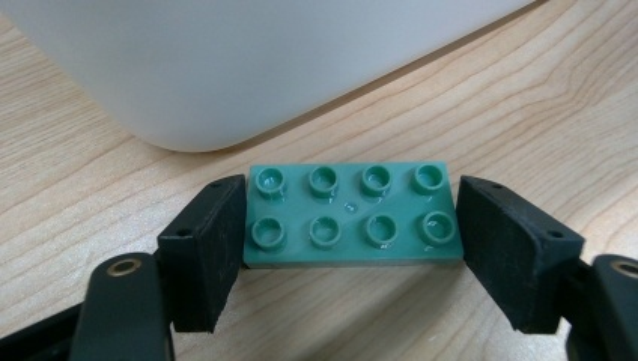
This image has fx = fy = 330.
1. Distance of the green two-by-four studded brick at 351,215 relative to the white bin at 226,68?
49 millimeters.
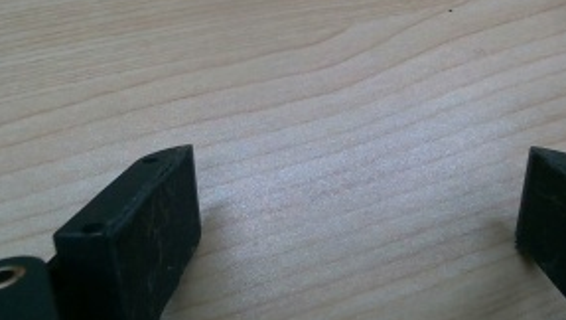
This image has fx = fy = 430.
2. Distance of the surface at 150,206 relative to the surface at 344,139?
59 millimeters.
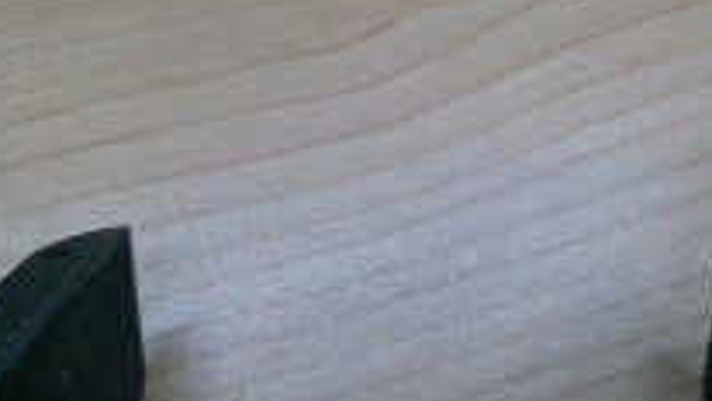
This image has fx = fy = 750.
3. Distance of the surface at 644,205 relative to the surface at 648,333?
21 millimeters.
